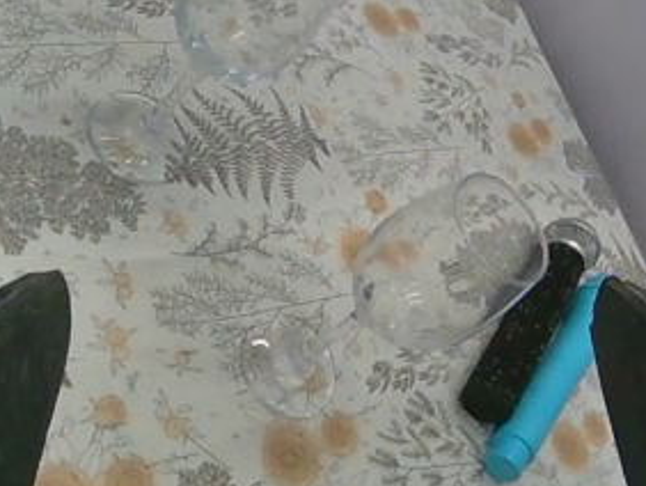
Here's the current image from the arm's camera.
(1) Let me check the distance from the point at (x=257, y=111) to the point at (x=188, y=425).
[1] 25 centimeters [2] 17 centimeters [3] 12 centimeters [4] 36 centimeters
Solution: [1]
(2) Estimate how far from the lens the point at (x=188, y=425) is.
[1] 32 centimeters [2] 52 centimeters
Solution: [2]
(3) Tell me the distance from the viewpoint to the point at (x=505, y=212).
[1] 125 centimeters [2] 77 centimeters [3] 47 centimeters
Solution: [2]
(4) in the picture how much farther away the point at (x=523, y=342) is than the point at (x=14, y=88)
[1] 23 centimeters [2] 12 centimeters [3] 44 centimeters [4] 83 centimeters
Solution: [2]
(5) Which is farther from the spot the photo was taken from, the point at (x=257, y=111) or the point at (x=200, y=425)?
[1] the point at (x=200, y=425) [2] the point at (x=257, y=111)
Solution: [2]
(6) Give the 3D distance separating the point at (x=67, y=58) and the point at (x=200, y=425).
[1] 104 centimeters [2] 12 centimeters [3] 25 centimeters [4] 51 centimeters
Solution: [3]
